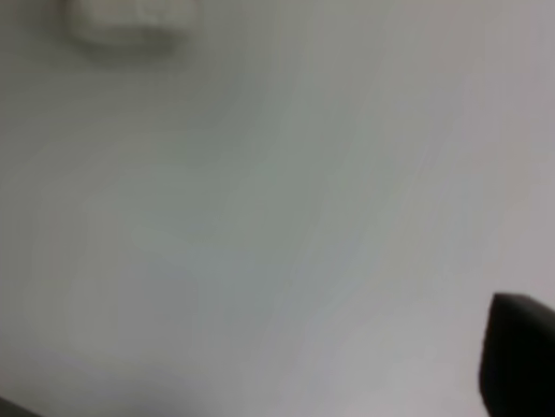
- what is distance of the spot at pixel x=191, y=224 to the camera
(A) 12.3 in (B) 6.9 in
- A
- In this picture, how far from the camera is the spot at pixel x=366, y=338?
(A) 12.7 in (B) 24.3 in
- A
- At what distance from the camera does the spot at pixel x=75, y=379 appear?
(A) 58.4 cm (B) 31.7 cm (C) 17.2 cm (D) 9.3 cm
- B
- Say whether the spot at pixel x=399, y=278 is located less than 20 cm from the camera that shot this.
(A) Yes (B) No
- B
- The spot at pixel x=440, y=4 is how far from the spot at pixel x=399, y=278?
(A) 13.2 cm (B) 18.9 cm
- A
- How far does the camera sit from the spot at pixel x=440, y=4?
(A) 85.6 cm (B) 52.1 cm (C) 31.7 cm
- C
